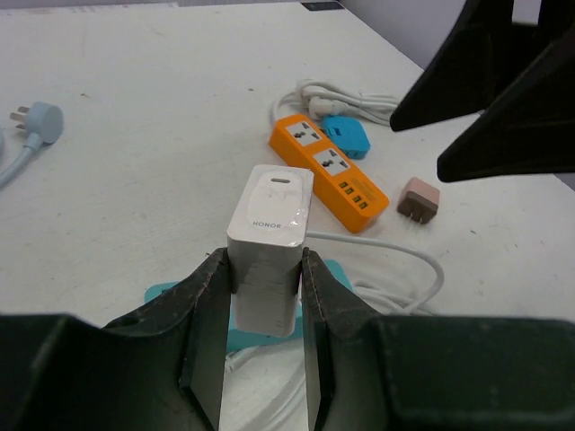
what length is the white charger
7.6 cm
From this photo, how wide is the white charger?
2.7 cm
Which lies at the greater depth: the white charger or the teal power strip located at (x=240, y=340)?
The teal power strip
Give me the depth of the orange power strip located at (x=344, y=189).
38.0 cm
